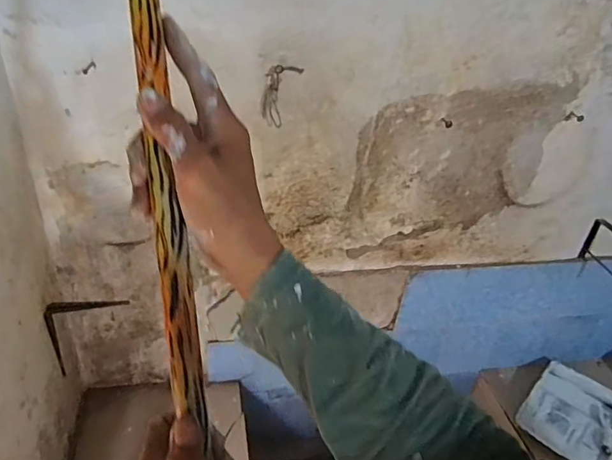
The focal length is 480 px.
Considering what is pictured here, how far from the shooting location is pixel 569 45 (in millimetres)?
1153

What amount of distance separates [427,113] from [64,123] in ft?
2.770

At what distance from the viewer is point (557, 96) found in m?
1.232

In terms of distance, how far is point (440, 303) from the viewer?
5.072 ft

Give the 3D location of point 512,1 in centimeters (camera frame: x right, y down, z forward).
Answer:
(45.1, -49.9, 106.1)

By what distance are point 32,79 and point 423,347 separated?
1.387m

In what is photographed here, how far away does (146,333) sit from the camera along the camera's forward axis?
1.411 m

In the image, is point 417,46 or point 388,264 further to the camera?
point 388,264

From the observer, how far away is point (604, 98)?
126.2 centimetres

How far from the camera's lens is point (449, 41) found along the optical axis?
1.080 m

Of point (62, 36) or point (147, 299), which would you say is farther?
point (147, 299)

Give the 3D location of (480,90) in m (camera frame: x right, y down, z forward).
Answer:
(0.421, -0.339, 1.172)

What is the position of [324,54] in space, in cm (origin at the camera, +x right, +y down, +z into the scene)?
(4.0, -38.9, 105.8)

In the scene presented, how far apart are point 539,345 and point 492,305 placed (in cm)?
30.5

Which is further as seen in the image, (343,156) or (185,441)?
(343,156)

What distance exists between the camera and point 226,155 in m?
0.312

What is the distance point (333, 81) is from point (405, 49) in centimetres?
17.3

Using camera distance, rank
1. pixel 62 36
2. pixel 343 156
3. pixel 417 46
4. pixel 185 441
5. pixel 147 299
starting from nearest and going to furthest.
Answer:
pixel 185 441 → pixel 62 36 → pixel 417 46 → pixel 343 156 → pixel 147 299

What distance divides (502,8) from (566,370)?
130.5cm

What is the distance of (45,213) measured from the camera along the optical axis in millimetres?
1124

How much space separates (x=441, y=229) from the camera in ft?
4.564

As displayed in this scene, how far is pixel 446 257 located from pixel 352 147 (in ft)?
1.651

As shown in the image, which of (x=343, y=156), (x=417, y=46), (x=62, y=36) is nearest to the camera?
(x=62, y=36)
